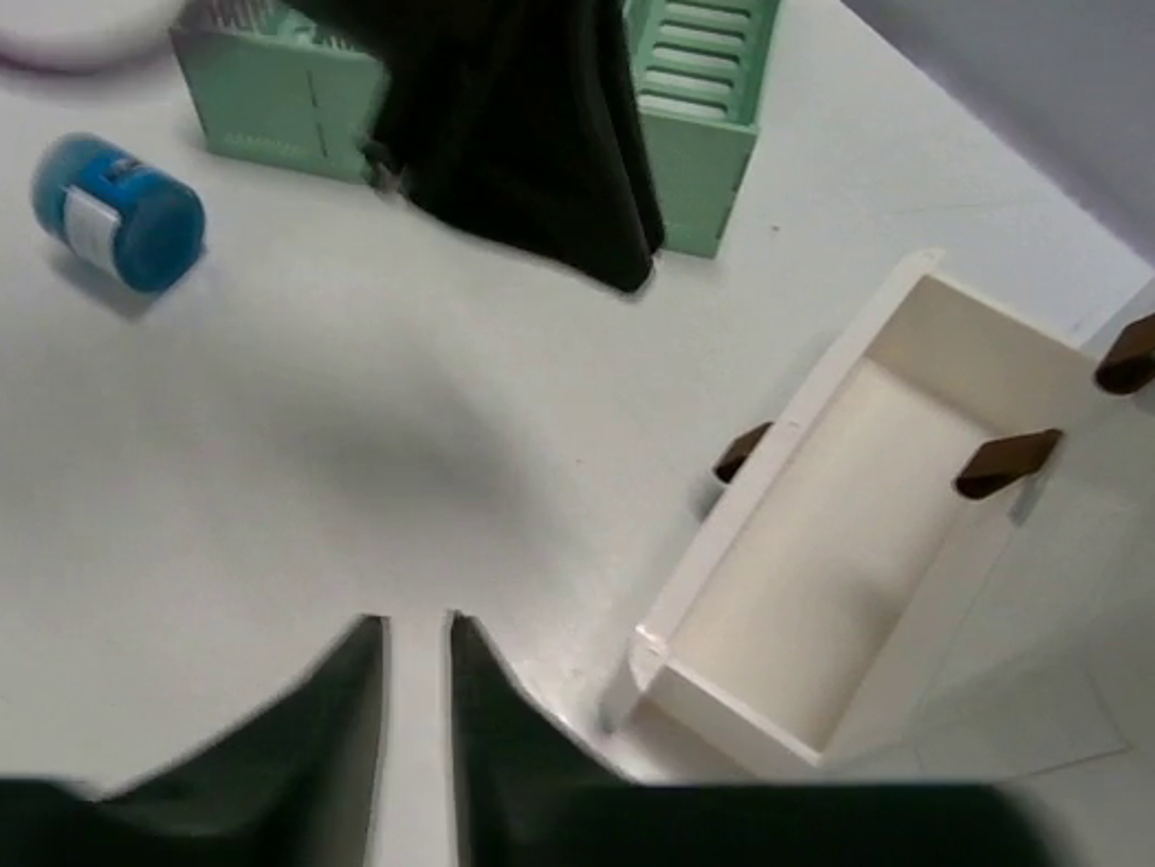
### After rotating the picture half a turn, is the brown handle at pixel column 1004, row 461 on the right or left of the blue cylindrical jar?
A) right B) left
B

### If a tracker's offset is estimated x minus true x (rightward positive), and it put the estimate on the blue cylindrical jar when the truth was the brown handle, is the offset negative or positive?
A) negative B) positive
A

### If a radar at the camera scanned the scene, which of the blue cylindrical jar or the brown handle would give the longer echo delay?
A) the brown handle B) the blue cylindrical jar
B

### If the camera's view of one object were obstructed by the other after lining them up, which would be doing the obstructing, the blue cylindrical jar or the brown handle?
A) the brown handle B) the blue cylindrical jar
A

